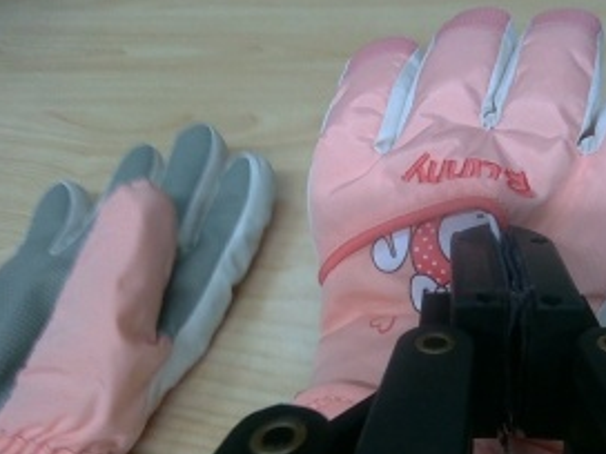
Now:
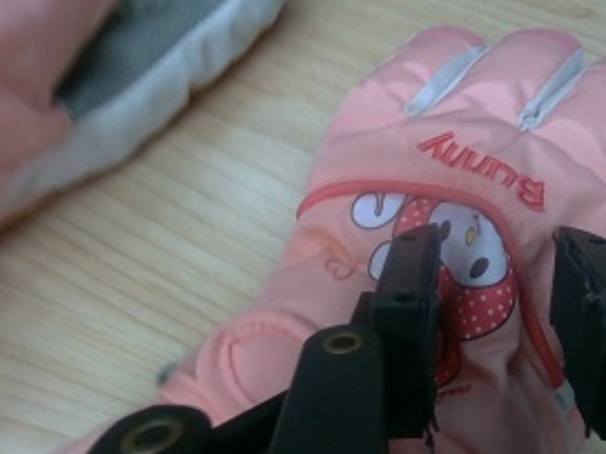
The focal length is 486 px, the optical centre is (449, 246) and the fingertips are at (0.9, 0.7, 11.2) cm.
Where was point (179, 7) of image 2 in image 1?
[210, 239]
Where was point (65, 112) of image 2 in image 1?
[165, 337]
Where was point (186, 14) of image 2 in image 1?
[216, 242]
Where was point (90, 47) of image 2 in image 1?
[167, 289]
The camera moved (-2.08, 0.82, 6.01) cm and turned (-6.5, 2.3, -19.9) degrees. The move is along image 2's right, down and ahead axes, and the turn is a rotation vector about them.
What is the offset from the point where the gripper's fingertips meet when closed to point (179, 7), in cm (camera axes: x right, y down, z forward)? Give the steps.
Same point in image 1: (210, 239)
Lens distortion: small
With the camera's turn undone = (210, 239) rotated by (6.5, -2.3, 19.9) degrees = (208, 96)
Parallax in y = 96 - 7 = 89 px
Pixels from centre = 96 - 246 = -150 px
Depth = (focal length × move down - pixels from centre × move ahead) / parallax = (486 × 0.82 - (-150) × 6.01) / 89 = (398.52 - (-901.5)) / 89 = 1300.02 / 89 = 14.6 cm
Right of the camera = (x - centre x) × depth / focal length = (179 - 449) × 14.6 / 486 = -8.1 cm
Down from the camera = (y - centre y) × depth / focal length = (7 - 246) × 14.6 / 486 = -7.2 cm
Offset = (right, down, depth) - fingertips = (-8.1, -7.2, 14.6) - (0.9, 0.7, 11.2) = (-9.0, -7.9, 3.4) cm
Between the fingers? no
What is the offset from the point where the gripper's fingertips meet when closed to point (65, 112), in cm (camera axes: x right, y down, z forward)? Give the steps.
Same point in image 1: (165, 337)
Lens distortion: small
With the camera's turn undone = (165, 337) rotated by (6.5, -2.3, 19.9) degrees = (135, 176)
Parallax in x = 135 - 65 = 70 px
Pixels from centre = 135 - 449 = -314 px
Depth = (focal length × move right - pixels from centre × move ahead) / parallax = (486 × (-2.08) - (-314) × 6.01) / 70 = (-1010.88 - (-1887.14)) / 70 = 876.26 / 70 = 12.5 cm
Right of the camera = (x - centre x) × depth / focal length = (65 - 449) × 12.5 / 486 = -9.9 cm
Down from the camera = (y - centre y) × depth / focal length = (112 - 246) × 12.5 / 486 = -3.4 cm
Offset = (right, down, depth) - fingertips = (-9.9, -3.4, 12.5) - (0.9, 0.7, 11.2) = (-10.8, -4.1, 1.3) cm
Between the fingers? no
